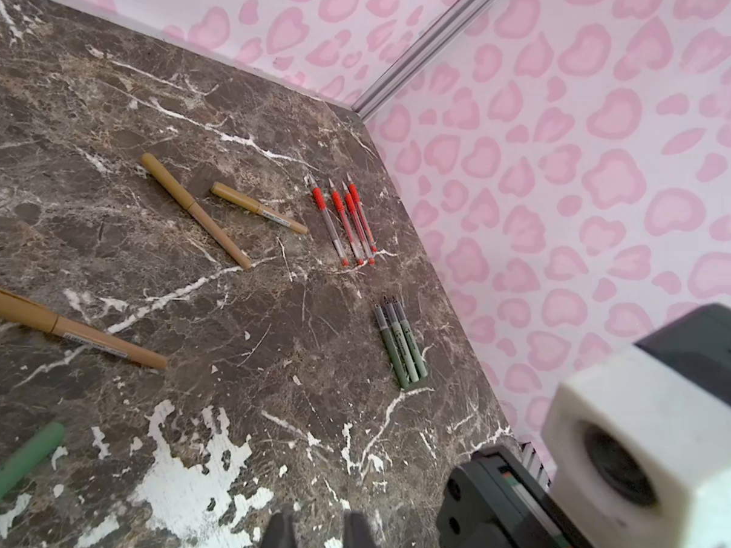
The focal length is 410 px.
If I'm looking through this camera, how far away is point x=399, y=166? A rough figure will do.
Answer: about 35 in
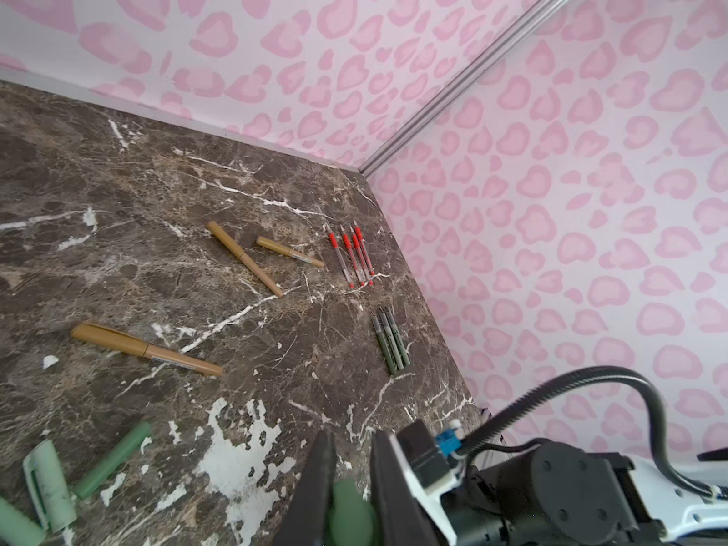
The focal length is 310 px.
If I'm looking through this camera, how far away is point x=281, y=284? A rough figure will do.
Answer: about 19 in
